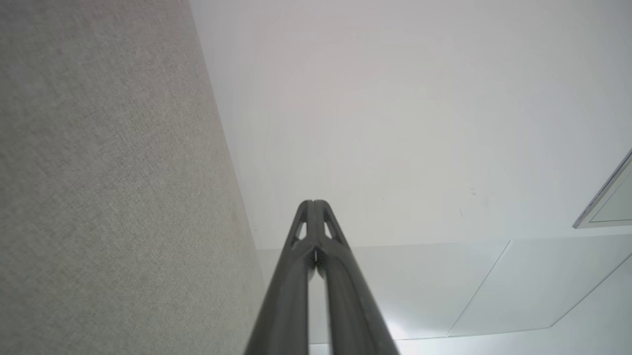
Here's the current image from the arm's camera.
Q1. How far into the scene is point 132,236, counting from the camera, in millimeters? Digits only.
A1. 177

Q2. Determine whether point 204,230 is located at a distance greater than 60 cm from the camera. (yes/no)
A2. no

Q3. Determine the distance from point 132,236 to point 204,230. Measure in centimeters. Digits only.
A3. 9.9

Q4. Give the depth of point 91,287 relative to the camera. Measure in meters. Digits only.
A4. 0.145

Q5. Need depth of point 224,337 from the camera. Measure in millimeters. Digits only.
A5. 319

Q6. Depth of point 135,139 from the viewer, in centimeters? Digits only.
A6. 18.2

